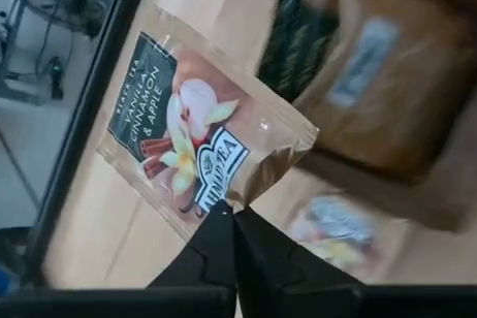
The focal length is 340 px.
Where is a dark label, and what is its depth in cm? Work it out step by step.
Pixel: (136, 125)
Edge pixels: (129, 151), (163, 49)
Size in pixels = √((163 − 129)² + (151 − 49)²) = 108 px
Physical size ≈ 4.1 cm
Distance = focal length × physical size / size in pixels = 340 × 4.1 / 108 = 12.9 cm
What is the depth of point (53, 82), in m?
2.256
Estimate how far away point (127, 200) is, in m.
0.317
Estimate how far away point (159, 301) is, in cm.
3.5
